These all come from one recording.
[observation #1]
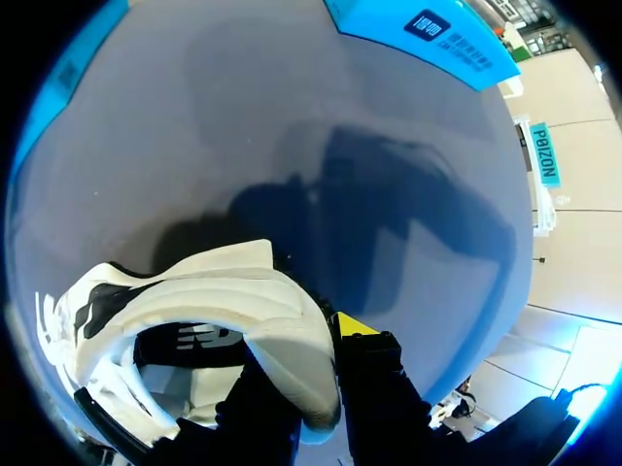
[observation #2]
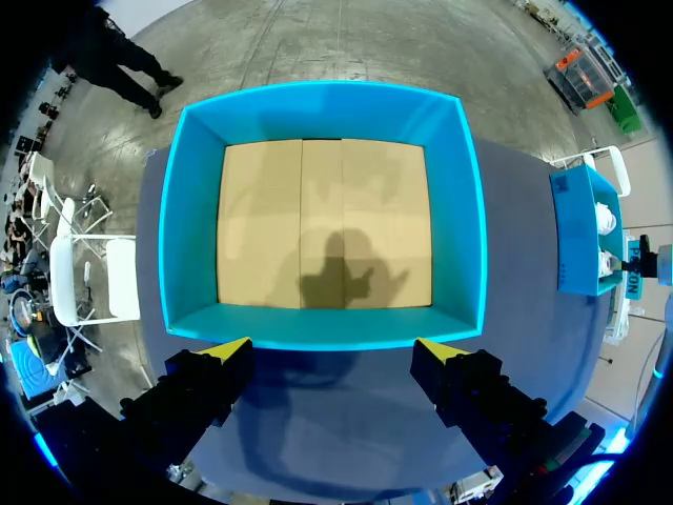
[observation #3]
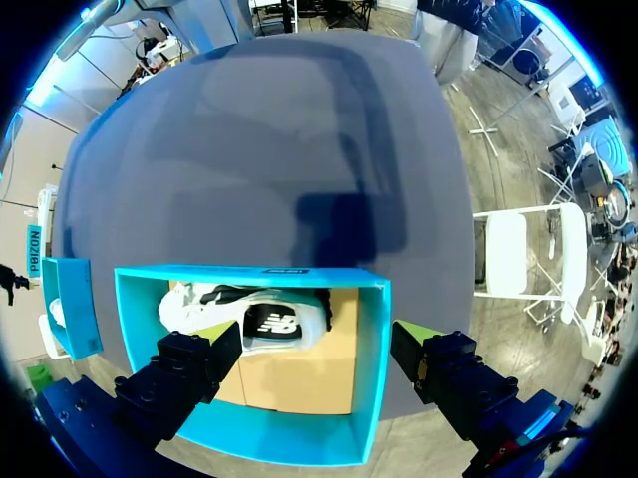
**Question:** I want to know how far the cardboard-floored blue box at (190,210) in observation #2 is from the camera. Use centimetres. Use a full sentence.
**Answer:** In camera coordinates, the cardboard-floored blue box at (190,210) in observation #2 has a depth of 25.9 cm.

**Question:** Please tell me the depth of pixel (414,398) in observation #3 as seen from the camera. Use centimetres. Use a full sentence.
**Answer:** Seen from the camera, pixel (414,398) in observation #3 lies at a depth of 31.2 cm.

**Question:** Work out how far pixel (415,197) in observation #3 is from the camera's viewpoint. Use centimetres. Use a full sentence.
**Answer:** Looking through the camera, pixel (415,197) in observation #3 is about 33.6 cm away.

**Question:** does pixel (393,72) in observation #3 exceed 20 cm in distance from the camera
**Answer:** yes

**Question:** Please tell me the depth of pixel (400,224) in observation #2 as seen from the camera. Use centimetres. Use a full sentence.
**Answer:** Along the camera's viewing axis, pixel (400,224) in observation #2 is 34.0 cm out.

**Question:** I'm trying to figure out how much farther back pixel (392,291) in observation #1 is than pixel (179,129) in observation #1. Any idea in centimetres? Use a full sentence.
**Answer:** Subtracting the depth of pixel (179,129) in observation #1 from that of pixel (392,291) in observation #1 gives 7.4 cm.

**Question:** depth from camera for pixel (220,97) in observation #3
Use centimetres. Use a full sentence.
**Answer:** Pixel (220,97) in observation #3 sits 35.9 cm from the camera.

